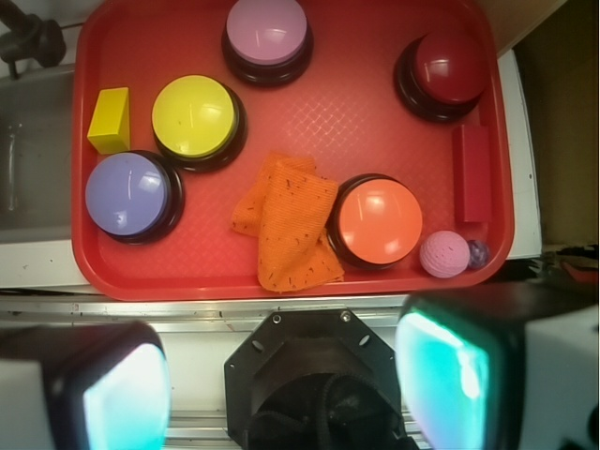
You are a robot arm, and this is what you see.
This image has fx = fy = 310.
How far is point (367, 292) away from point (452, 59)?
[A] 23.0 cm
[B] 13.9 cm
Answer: A
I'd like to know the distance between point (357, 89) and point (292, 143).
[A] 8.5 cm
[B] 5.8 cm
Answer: A
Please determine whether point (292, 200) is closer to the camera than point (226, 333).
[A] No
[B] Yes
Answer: B
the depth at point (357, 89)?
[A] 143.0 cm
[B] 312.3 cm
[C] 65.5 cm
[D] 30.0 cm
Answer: D
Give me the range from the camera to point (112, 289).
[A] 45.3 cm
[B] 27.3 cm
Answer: B
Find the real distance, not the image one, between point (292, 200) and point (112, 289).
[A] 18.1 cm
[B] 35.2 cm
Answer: A
